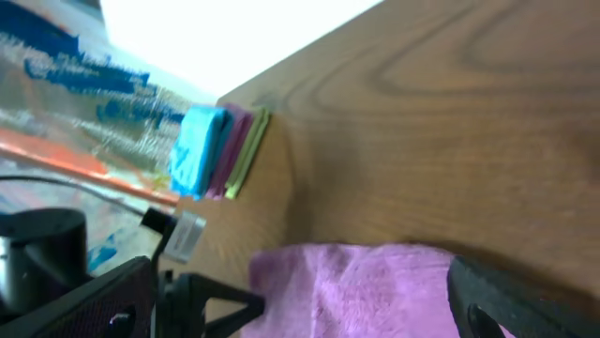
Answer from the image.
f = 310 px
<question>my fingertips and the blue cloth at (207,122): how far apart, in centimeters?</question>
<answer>From the fingertips, the distance to the blue cloth at (207,122) comes to 41.0 cm.</answer>
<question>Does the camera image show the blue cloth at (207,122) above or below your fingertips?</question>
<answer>In the camera image, the blue cloth at (207,122) is above the fingertips.</answer>
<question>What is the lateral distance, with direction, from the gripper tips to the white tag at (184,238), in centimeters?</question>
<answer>In the left-right direction, the white tag at (184,238) is displaced from the claw by 9.9 cm left.</answer>
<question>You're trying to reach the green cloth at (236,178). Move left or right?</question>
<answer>Relative to my fingers, the green cloth at (236,178) is on my left.</answer>
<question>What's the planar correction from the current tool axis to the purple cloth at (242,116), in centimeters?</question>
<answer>In the tool frame, pointing the fingers straight at the purple cloth at (242,116) calls for a shift of 8.9 cm left and 5.5 cm down.</answer>
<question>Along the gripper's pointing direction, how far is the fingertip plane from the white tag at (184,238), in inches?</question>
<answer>In the gripper's forward direction, the gap from the tips to the white tag at (184,238) measures 5.6 in.</answer>
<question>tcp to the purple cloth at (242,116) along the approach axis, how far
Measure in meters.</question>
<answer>The along-axis distance from the fingertips to the purple cloth at (242,116) works out to 0.396 m.</answer>
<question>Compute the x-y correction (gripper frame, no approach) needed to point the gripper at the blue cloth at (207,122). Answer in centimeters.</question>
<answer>The alignment correction needed for the blue cloth at (207,122) in the end effector's frame is 14.0 cm left and 6.0 cm down.</answer>
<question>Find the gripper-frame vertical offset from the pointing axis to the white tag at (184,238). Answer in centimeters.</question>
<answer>The up/down move of the end effector in its own frame that lines it up with the white tag at (184,238) is 9.6 cm down.</answer>
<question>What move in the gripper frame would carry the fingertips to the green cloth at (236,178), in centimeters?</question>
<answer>The hand-frame displacement from the fingertips to the green cloth at (236,178) is 9.8 cm left, 14.5 cm down and 35.8 cm forward.</answer>
